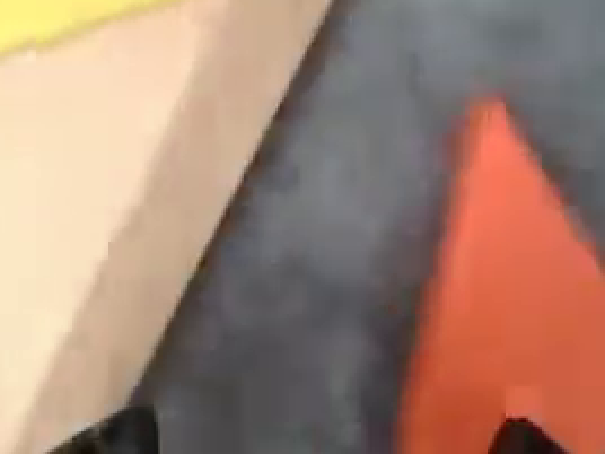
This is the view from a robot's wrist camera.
The spot at pixel (565, 371) has a depth from the camera of 5.0 inches.
The depth of the spot at pixel (253, 409) is 5.2 inches.
Straight-line distance, the spot at pixel (565, 371) to the spot at pixel (603, 116): 1.3 inches.
The spot at pixel (217, 227) and the spot at pixel (141, 211) sit about 0.5 inches from each other.
